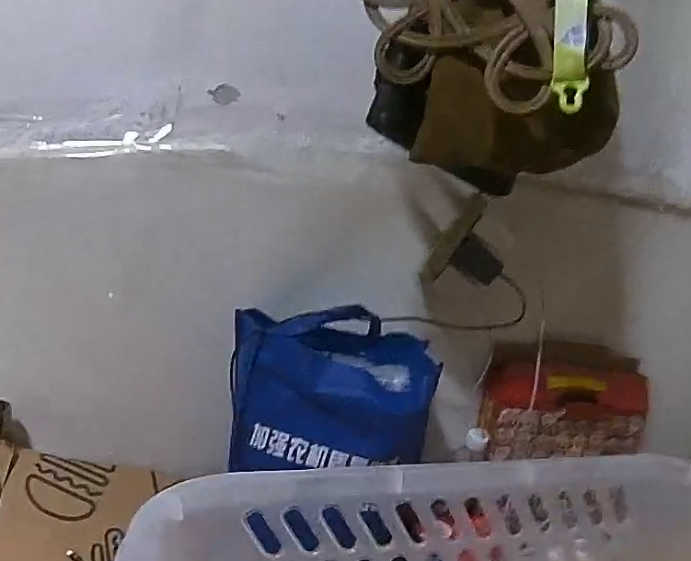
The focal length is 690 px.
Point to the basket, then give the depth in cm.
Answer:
(617, 486), 30.5 cm

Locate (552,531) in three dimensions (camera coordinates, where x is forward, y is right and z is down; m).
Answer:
(0.299, 0.099, 0.117)

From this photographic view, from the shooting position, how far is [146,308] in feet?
2.945

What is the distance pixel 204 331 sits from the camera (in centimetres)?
91.6

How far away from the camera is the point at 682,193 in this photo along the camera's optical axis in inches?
38.22

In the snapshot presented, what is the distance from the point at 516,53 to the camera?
0.645m

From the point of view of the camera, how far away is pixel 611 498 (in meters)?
0.306

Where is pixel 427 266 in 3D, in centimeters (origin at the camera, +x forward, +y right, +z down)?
(92.8, 11.0, -2.0)

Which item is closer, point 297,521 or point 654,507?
point 297,521

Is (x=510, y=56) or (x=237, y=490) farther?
(x=510, y=56)

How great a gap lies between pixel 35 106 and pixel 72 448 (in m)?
0.485

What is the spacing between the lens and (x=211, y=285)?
0.904m

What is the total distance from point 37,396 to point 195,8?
56.8cm

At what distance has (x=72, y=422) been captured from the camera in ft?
2.997

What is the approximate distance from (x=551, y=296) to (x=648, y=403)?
0.238 meters

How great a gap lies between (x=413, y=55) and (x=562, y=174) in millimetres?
356

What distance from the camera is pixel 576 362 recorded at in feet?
3.306

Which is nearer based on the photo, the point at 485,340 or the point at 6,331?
the point at 6,331
